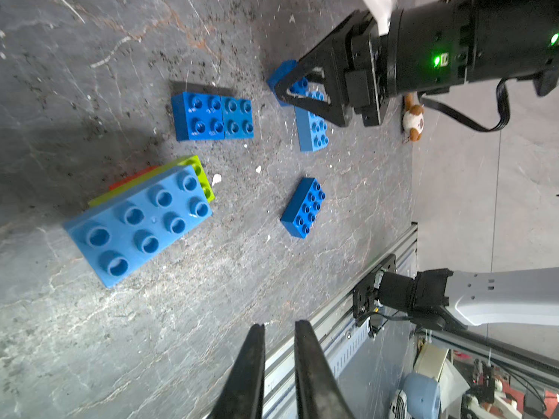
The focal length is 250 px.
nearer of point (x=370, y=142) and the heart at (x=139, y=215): The heart at (x=139, y=215)
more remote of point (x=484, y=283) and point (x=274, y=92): Point (x=484, y=283)
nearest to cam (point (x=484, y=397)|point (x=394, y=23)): Point (x=394, y=23)
